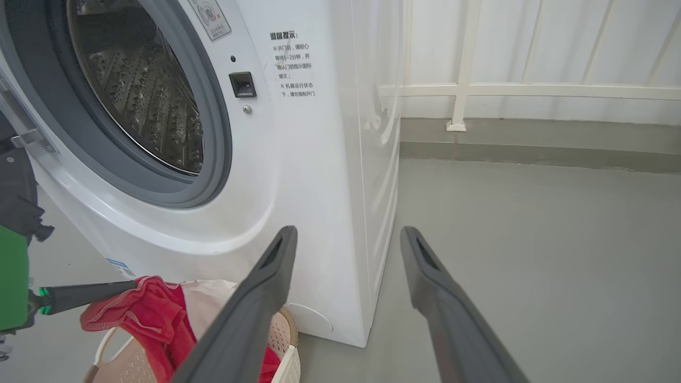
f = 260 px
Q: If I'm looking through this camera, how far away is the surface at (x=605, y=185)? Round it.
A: 30 in
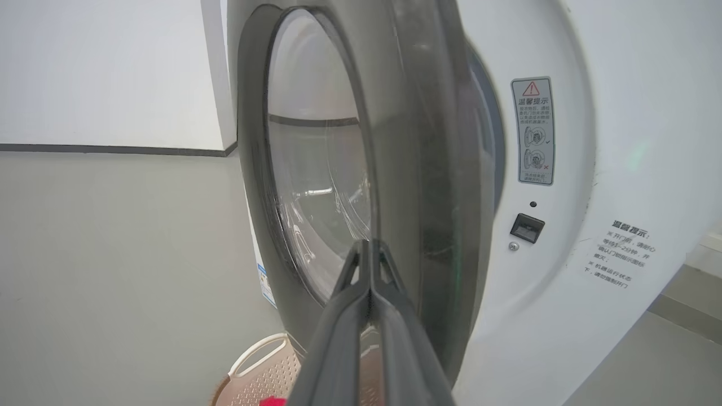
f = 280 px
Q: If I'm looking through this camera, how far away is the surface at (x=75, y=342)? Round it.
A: 23 in
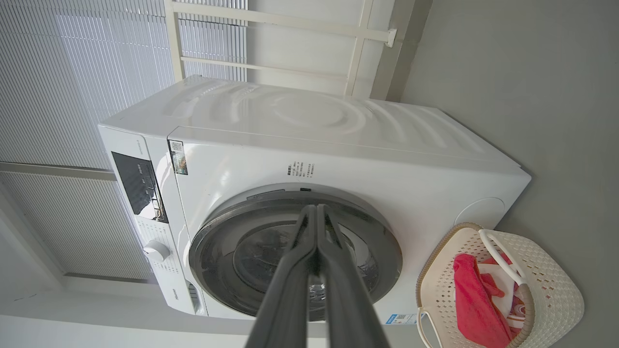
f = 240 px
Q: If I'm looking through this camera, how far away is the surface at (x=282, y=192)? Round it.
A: 17 in
